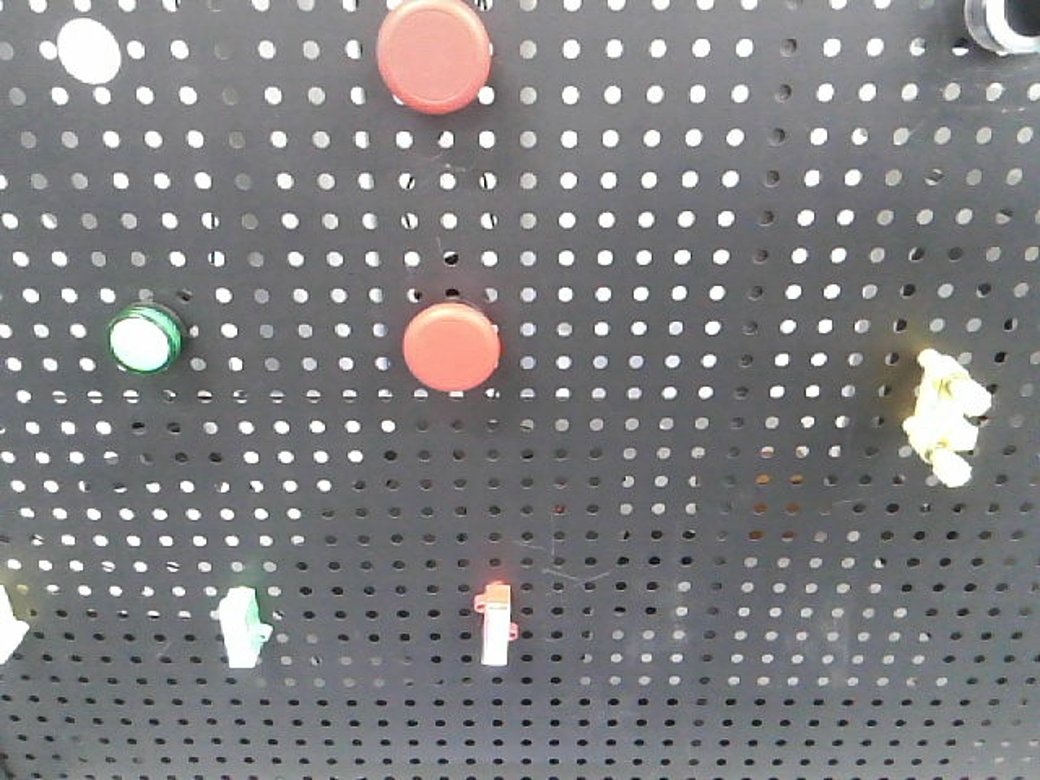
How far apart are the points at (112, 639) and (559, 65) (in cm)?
36.1
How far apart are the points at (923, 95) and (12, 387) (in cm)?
39.5
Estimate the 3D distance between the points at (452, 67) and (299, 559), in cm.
24.3
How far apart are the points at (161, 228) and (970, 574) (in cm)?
41.0
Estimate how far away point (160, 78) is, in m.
0.297
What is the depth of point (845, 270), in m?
0.332
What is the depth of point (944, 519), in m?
0.388
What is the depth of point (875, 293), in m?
0.337
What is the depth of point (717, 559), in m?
0.398
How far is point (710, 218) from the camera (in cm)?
32.0
